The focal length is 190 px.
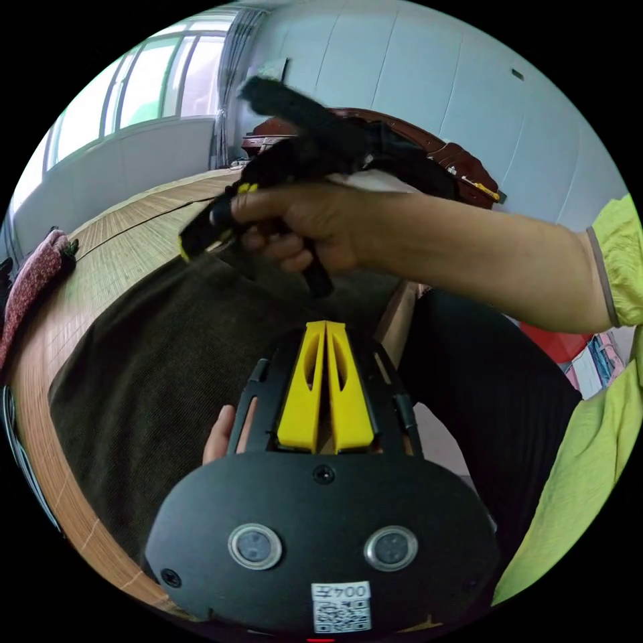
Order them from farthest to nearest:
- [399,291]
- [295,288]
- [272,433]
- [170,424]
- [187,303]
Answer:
[399,291], [295,288], [187,303], [170,424], [272,433]

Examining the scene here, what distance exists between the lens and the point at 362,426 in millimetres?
65

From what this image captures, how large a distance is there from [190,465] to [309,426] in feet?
0.365

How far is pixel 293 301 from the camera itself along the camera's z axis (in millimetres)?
202

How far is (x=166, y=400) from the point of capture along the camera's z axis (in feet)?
0.369

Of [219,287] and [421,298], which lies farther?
[421,298]

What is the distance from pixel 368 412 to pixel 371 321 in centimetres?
16.1

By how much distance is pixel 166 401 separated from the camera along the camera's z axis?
112mm

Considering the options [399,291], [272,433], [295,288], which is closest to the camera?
[272,433]

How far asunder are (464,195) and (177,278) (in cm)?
138.4

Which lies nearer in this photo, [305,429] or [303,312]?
[305,429]

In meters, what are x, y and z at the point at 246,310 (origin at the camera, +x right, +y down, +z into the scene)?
(-0.078, -0.017, 0.181)

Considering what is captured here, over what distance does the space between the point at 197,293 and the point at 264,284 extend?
78mm

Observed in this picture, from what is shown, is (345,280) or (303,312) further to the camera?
(345,280)

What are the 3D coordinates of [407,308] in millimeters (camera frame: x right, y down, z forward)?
(140, -31, 293)

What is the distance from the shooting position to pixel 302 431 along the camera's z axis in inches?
2.47

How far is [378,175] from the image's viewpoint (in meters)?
0.502

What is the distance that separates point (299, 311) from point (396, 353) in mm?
147

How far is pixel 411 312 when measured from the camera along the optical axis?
12.02 inches

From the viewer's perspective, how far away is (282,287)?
8.42 inches

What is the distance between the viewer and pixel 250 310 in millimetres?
182

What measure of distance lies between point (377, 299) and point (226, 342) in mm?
188

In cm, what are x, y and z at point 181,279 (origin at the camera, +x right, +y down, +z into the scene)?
(-16.8, -5.6, 18.3)
